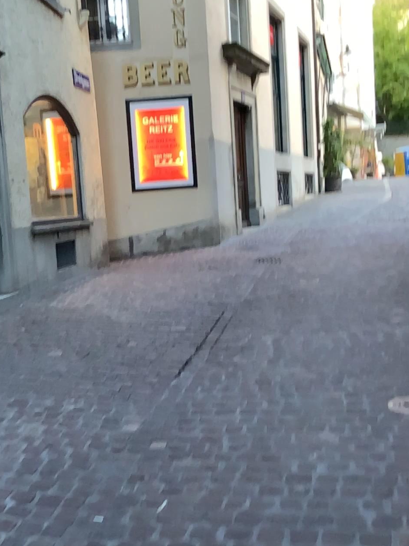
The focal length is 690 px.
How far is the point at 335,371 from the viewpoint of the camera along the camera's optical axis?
4.03 m

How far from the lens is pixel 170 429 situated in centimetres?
337

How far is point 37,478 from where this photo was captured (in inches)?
115

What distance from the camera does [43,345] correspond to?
4.82 metres

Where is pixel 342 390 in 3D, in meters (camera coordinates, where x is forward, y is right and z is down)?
(3.73, 0.73, 0.63)

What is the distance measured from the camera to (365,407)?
3476 mm

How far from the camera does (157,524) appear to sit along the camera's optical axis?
250cm

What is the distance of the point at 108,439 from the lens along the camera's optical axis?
330 cm

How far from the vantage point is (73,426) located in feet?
11.4

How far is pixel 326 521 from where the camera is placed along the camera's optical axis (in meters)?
2.44

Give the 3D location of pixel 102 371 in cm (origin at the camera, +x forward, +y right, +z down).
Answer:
(433, -64, 62)
